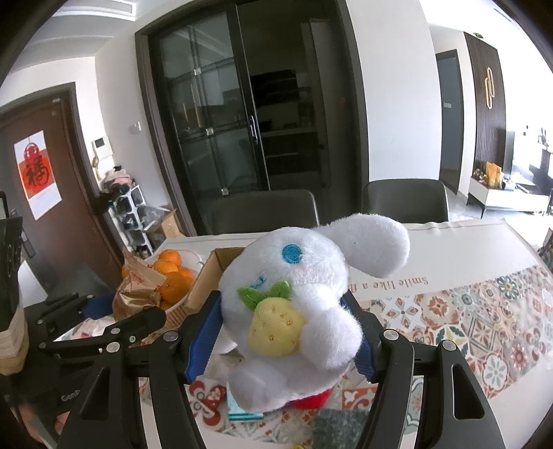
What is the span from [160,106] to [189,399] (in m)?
1.843

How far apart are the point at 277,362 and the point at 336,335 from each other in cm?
2.7

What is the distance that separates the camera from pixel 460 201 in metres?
2.065

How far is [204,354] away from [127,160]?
80.56 inches

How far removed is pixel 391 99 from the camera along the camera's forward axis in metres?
1.008

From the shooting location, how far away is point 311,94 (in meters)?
1.291

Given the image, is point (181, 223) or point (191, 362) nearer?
point (191, 362)

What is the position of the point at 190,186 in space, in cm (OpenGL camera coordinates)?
(-76.0, 43.9, -166.3)

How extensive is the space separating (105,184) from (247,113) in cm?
135.6

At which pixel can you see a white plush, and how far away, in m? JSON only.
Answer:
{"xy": [304, 304], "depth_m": 0.078}

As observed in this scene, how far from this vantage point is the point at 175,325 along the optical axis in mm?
405

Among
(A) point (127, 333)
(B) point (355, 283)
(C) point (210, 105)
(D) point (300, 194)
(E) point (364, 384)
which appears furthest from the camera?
(C) point (210, 105)

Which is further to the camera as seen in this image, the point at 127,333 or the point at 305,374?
the point at 127,333

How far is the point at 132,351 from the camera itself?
65mm

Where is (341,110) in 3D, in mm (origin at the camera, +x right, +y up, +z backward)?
(446, 922, -1293)

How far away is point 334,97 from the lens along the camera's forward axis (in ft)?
4.104

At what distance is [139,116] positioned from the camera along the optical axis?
4.016 feet

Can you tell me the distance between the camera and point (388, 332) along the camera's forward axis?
7.2 cm
